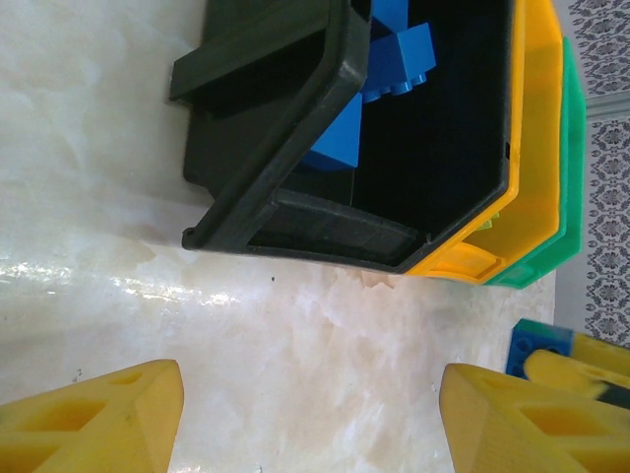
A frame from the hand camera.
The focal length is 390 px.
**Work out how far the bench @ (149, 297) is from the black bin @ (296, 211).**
5.8 centimeters

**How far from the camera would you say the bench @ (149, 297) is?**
13.0 centimeters

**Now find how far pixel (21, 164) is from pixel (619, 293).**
85.7 centimeters

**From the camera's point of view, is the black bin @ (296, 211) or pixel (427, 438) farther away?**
pixel (427, 438)

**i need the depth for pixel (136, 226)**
12.7 centimeters

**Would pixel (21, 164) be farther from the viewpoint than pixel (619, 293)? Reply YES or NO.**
NO

